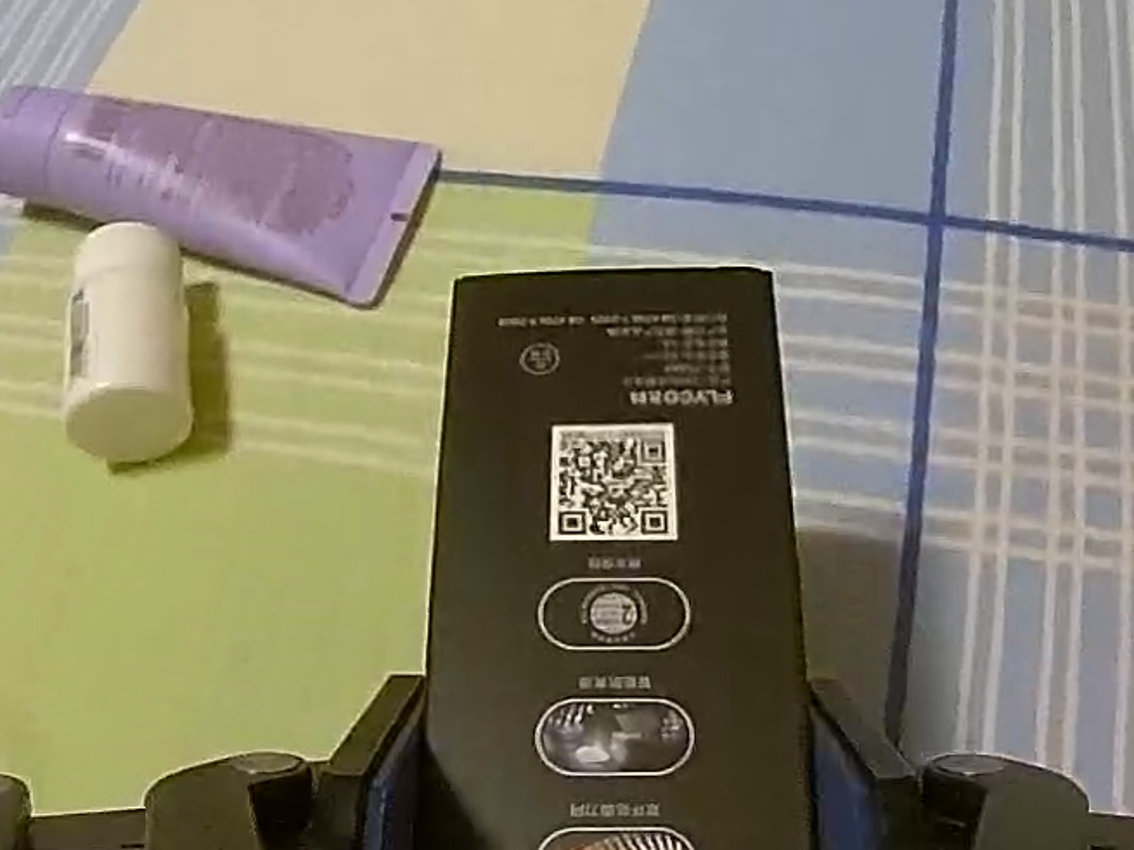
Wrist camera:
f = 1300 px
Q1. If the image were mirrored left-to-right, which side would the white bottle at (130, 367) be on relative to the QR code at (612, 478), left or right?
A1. Right.

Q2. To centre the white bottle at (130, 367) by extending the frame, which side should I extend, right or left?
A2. Left.

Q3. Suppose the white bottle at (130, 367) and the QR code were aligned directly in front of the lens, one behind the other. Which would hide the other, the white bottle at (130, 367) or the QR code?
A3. The QR code.

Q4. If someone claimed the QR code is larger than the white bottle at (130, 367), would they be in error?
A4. Yes.

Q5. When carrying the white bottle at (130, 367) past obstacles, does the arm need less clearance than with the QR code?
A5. No.

